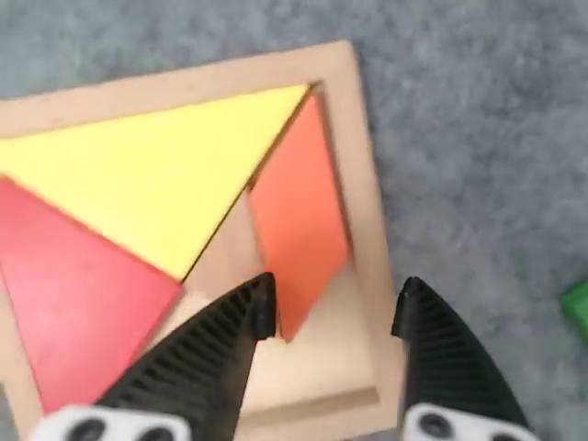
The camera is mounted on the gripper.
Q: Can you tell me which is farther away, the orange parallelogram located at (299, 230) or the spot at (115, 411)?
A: orange parallelogram located at (299, 230)
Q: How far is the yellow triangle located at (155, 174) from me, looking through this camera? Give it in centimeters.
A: 12
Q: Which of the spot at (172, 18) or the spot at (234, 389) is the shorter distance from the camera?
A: spot at (234, 389)
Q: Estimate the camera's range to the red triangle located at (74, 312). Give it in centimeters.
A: 12
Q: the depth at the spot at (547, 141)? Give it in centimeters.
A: 13
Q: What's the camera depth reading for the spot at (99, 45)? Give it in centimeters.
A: 12
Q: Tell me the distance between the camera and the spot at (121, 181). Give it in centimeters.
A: 12
